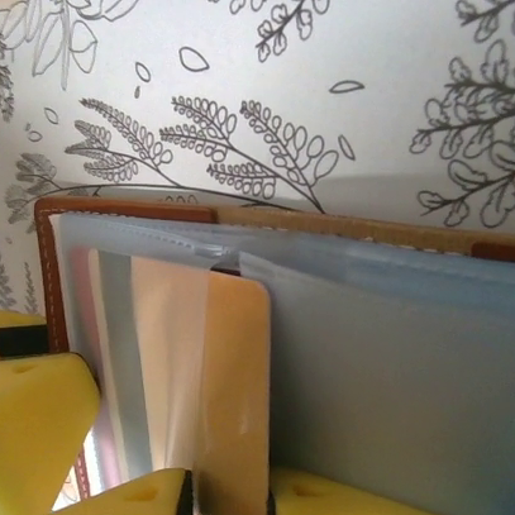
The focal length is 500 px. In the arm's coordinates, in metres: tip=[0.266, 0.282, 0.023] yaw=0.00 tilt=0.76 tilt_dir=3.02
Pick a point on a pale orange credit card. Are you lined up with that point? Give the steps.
Pale orange credit card: pixel (235, 377)
Going straight down, the gripper lands at: (226, 489)
Error right in the image ≈ 0.006 m
Error up in the image ≈ 0.027 m
Image right, in the arm's axes = (cos(yaw), sin(yaw)) = (cos(0.00), sin(0.00)) = (1.000, 0.000)
Image up, in the arm's axes = (-sin(yaw), cos(yaw)) = (0.000, 1.000)
Move = error right · image right + error up · image up = 0.006 · (1.000, 0.000) + 0.027 · (0.000, 1.000) = (0.006, 0.027) m
New position = tip + move = (0.266, 0.282) + (0.006, 0.027) = (0.272, 0.309) m
Distance to move = √(0.006² + 0.027²) = 0.028 m
Lined up (within 0.02 m)? 0.028 ≥ 0.02, so no
